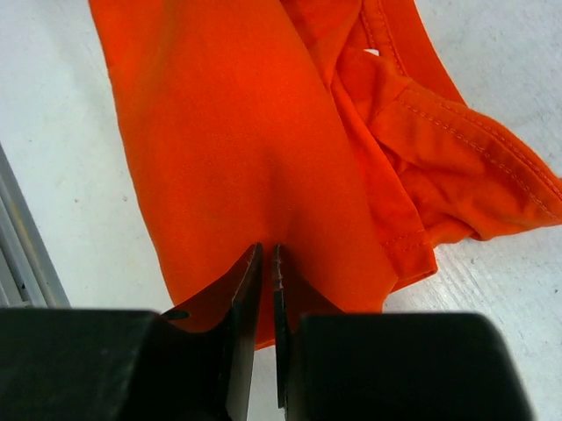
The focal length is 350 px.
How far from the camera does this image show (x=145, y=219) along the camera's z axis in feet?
0.54

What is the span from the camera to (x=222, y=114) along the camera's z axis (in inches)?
5.79

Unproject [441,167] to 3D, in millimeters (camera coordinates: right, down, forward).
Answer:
(75, -23, 159)

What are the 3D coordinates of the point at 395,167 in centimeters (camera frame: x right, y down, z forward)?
(5.7, -2.4, 17.1)

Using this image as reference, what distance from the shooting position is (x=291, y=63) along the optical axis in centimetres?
14.4

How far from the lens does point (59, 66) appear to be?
0.773 ft

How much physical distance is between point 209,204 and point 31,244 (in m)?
0.18

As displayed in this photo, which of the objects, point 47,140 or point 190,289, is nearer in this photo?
point 190,289

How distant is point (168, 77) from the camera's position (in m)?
0.15

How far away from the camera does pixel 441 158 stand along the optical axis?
0.516 feet

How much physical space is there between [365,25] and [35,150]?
0.23 m

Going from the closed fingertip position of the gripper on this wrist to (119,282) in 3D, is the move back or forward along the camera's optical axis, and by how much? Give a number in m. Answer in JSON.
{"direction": "forward", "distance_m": 0.065}

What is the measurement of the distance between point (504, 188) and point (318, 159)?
8.4cm

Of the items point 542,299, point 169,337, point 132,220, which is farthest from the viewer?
point 132,220

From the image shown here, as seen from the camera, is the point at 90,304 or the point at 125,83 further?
the point at 90,304

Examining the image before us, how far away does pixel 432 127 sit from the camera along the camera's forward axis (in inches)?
6.21

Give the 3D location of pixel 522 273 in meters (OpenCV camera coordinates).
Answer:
(0.117, 0.028, 0.164)

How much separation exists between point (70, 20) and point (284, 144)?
0.20 meters

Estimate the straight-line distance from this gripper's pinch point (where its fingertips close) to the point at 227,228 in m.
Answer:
0.02

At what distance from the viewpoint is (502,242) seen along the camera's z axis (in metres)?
0.17

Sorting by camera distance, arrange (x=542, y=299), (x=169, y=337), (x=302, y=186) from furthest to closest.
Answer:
(x=542, y=299) → (x=302, y=186) → (x=169, y=337)

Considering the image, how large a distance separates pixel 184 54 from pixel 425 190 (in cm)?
12.8

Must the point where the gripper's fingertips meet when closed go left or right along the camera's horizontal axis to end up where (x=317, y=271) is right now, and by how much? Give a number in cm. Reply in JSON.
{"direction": "right", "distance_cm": 2.1}

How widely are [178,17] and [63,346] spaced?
159 millimetres

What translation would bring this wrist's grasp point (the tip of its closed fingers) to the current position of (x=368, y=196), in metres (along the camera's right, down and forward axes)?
(0.050, -0.026, 0.024)

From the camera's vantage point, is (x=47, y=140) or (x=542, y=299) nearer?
(x=542, y=299)

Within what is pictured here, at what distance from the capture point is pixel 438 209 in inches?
6.43
